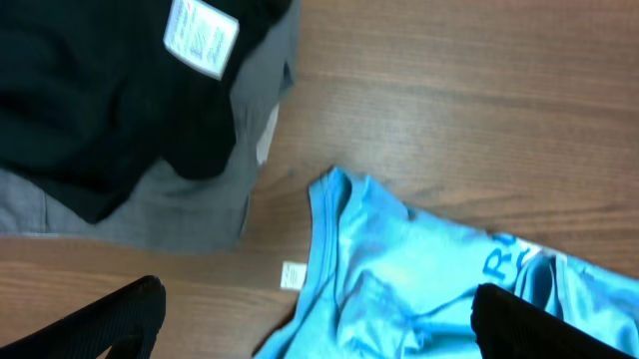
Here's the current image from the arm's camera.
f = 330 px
How far forward until the jaws are level with the black cloth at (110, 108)? A rough figure will do. Spell it out.
Answer:
four inches
Which vertical way does the arm shift, in its camera's picture, to aim straight at the small white tag at (201, 34)?
Answer:
up
how far sideways is the small white tag at (201, 34) from the tool tip
A rough figure will do. Spell it out.
Answer:
two inches left
Lateral shift needed to align the end effector with the black cloth? A rough figure will do. Spell it out.
Answer:
four inches left
wrist camera: gripper needs up or down to point at the black cloth?
Answer:
up
